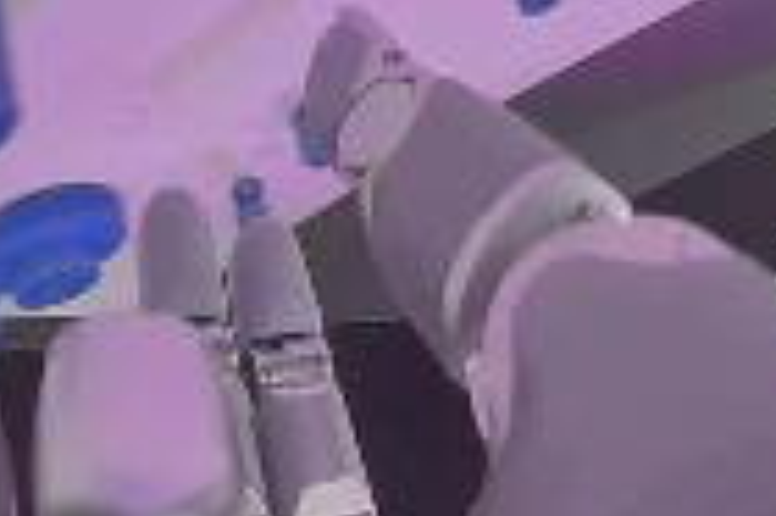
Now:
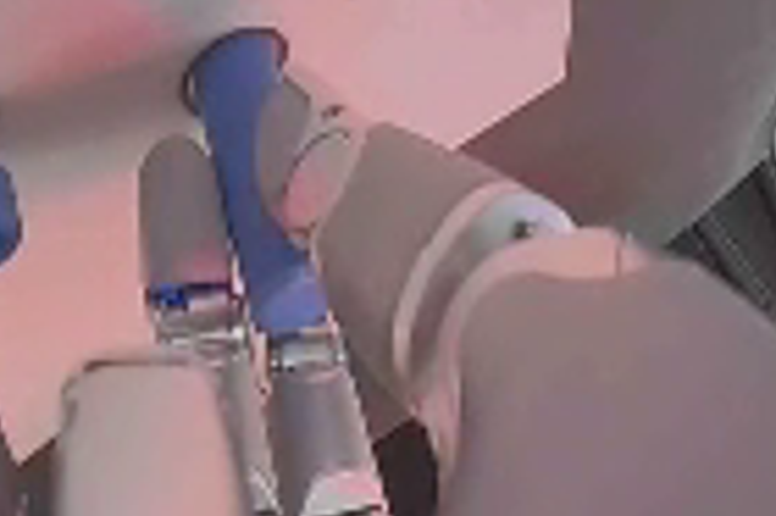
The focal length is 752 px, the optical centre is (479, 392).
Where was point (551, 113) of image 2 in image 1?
out of view
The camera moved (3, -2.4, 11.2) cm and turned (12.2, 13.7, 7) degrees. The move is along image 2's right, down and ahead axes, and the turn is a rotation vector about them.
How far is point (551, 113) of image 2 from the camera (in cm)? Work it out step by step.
Same point in image 1: out of view, so can't triangulate
Depth ≈ 26.4 cm
